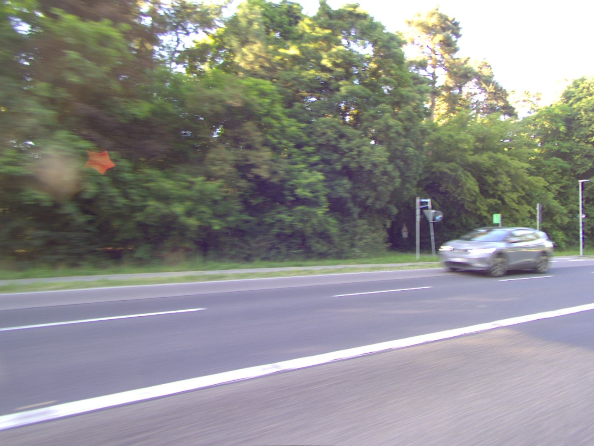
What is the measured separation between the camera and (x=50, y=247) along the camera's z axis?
12629 millimetres

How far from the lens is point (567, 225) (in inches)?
1244

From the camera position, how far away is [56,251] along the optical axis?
42.0 ft

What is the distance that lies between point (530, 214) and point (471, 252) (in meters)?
20.6

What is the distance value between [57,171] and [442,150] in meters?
24.7

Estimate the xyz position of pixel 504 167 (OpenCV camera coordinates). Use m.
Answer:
(15.72, -4.00, 27.66)

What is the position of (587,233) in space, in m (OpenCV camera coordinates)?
(27.27, 1.00, 34.14)

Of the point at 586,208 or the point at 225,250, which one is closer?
the point at 225,250

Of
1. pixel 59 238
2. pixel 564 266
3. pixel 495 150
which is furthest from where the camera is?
pixel 495 150

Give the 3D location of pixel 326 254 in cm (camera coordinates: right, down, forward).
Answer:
(147, 154, 1849)

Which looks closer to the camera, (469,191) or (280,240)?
(280,240)

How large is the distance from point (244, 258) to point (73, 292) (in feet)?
30.0

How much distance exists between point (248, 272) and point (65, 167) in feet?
24.1

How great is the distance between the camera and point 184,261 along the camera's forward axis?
545 inches

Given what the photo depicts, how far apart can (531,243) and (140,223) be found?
47.8ft

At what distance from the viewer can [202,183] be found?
15546 millimetres

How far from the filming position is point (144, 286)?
839 cm

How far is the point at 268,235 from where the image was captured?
54.5 ft

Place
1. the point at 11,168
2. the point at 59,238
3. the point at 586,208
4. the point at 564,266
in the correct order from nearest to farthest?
the point at 11,168, the point at 59,238, the point at 564,266, the point at 586,208

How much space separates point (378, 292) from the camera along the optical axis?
8062 millimetres

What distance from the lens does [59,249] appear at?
1259cm

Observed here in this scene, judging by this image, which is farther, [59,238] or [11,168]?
[59,238]

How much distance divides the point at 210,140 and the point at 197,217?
3362mm
